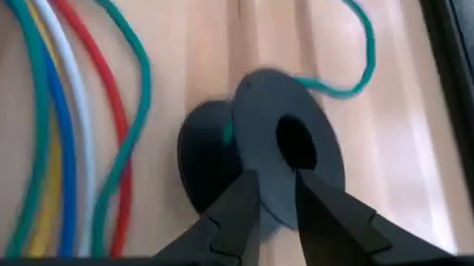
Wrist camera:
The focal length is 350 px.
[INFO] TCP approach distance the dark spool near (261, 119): 2.2 cm
